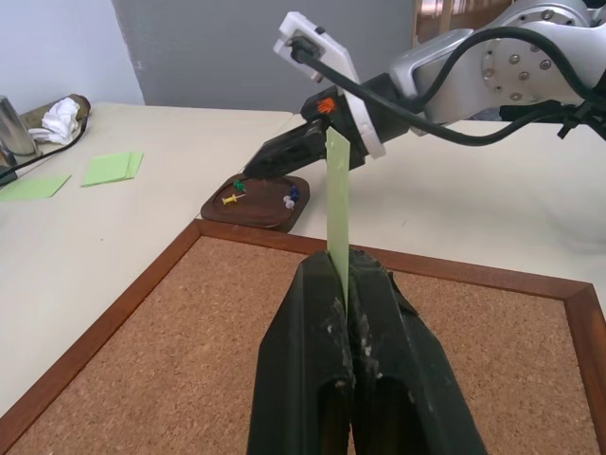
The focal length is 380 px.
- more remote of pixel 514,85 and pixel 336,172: Pixel 514,85.
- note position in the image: 337,204
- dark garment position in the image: No dark garment in this image.
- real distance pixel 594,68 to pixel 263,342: 243 mm.
